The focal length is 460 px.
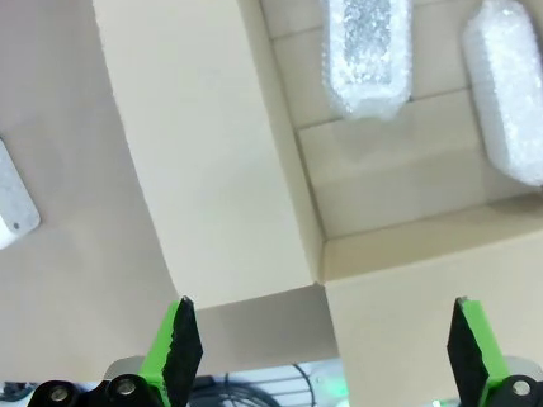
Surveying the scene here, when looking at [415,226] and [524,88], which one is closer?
[524,88]

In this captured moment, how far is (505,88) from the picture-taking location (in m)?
0.350

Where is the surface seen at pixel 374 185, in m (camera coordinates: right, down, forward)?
(0.107, -0.018, 0.469)

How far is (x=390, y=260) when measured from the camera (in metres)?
0.405

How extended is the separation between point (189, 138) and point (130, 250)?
232 millimetres

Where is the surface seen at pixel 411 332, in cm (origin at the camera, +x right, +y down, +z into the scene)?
(12.2, 11.5, 38.3)

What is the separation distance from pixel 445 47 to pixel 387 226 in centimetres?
19.6

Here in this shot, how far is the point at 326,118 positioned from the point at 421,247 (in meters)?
0.160

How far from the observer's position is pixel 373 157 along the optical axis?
461 mm

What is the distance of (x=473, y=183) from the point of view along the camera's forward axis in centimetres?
45.1

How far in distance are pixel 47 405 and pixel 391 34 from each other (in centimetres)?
38.1

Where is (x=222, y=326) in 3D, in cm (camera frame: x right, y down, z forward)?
(-6.1, 15.1, 55.2)

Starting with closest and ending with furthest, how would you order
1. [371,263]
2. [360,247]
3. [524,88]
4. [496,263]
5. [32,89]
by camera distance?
[524,88]
[496,263]
[371,263]
[360,247]
[32,89]

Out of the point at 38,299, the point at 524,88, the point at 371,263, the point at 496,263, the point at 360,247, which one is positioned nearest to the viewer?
the point at 524,88

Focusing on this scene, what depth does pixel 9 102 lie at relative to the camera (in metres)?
0.523

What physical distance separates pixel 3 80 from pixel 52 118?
0.098 metres

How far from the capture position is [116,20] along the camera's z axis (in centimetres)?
35.0

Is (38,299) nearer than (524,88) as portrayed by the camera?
No

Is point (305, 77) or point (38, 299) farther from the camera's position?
point (38, 299)

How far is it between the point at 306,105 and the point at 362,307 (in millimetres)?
206

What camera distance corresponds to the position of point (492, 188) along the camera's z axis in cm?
44.9

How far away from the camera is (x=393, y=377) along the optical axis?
0.382 m

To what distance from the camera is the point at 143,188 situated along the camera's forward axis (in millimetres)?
383
